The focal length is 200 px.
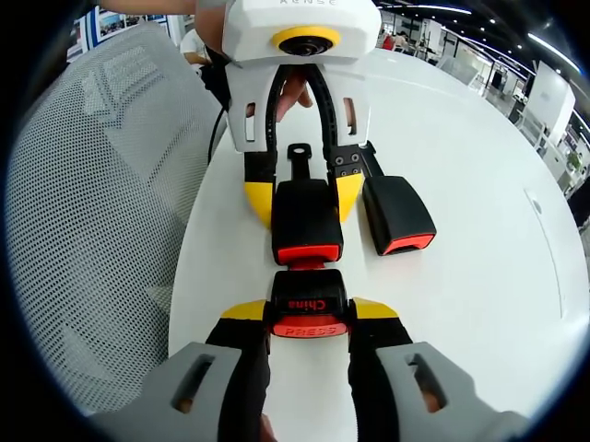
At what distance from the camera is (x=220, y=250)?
0.16 meters

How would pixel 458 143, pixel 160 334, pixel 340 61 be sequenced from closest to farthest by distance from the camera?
pixel 340 61 → pixel 160 334 → pixel 458 143

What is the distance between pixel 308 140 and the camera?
239mm

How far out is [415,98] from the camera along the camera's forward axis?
33.3 cm

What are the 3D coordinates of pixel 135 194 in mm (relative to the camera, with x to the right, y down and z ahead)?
(-166, -26, 141)

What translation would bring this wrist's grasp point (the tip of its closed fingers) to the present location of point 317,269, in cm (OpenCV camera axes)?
(0.7, -2.8, 0.5)

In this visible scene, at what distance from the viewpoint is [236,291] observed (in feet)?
0.45

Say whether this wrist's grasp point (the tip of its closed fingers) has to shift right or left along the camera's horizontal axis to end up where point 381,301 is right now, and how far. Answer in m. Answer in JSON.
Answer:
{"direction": "right", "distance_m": 0.057}

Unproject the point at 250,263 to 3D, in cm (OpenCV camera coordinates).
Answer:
(-4.1, 3.5, 15.1)

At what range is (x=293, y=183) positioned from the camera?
0.534ft

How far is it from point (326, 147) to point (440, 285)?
0.15m

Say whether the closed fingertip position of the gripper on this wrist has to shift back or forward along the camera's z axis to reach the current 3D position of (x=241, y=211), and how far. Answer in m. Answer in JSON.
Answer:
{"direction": "forward", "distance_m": 0.054}

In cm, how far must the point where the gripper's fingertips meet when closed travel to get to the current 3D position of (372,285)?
5.4

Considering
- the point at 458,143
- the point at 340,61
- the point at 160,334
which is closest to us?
the point at 340,61

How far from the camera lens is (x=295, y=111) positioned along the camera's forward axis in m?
0.29

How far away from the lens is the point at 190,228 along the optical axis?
169mm

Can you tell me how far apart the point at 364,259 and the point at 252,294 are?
0.306ft

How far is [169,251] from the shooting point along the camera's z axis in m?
0.16

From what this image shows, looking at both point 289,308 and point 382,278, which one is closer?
point 289,308

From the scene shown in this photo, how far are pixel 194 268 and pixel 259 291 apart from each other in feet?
0.21

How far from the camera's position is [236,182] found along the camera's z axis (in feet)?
0.66

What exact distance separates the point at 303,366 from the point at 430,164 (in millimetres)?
275

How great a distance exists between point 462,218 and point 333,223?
169mm

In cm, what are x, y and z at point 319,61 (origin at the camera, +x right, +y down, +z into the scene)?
(1.0, -9.4, 8.6)

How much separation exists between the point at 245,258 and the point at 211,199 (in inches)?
3.16

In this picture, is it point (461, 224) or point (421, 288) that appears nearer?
point (421, 288)

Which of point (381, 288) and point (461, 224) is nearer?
point (381, 288)
